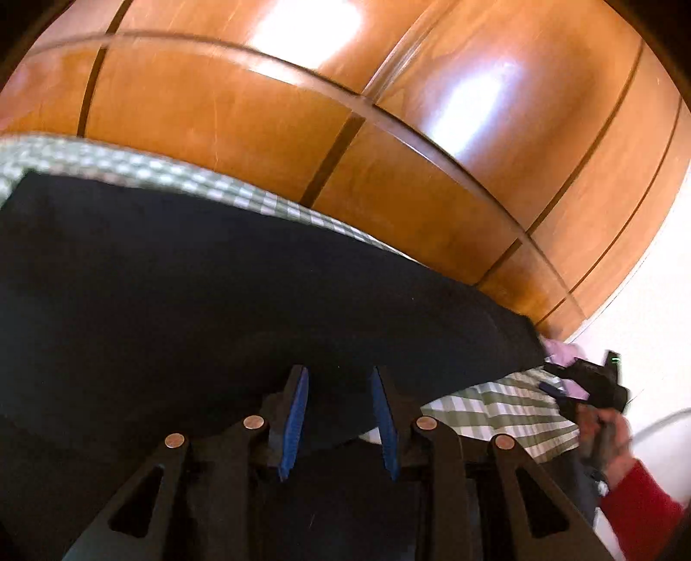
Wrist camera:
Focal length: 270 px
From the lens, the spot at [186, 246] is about 6.4 inches away.
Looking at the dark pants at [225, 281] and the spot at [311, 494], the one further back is the dark pants at [225, 281].
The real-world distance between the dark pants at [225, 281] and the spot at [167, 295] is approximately 1.6 inches.
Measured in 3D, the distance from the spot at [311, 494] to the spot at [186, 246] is 6.8 inches.
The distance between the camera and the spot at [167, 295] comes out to 5.3 inches.
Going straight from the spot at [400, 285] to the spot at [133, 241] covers 9.6 inches.
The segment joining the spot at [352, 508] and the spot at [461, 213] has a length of 16.8 inches.
